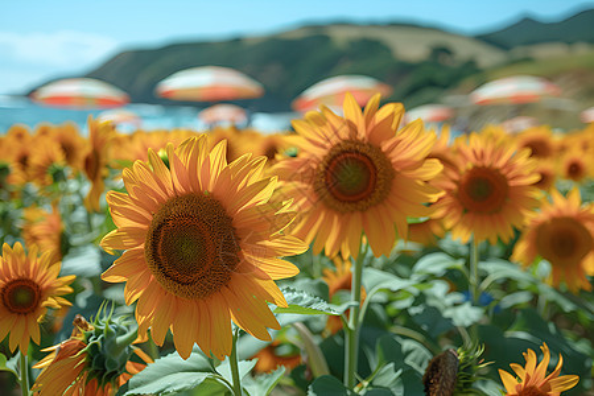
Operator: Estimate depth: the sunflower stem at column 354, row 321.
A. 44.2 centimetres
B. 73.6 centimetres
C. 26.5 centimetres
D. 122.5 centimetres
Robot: B
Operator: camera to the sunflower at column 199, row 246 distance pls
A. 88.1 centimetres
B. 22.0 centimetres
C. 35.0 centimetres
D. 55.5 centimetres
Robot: D
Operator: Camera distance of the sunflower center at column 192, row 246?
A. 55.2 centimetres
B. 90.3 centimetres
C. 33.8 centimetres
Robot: A
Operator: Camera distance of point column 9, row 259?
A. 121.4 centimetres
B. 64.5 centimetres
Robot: B
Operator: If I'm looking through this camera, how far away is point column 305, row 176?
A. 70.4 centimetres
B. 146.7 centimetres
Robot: A
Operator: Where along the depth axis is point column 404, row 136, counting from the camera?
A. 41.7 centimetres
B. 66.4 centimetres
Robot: B
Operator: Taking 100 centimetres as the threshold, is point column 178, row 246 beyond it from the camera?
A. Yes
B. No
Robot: B
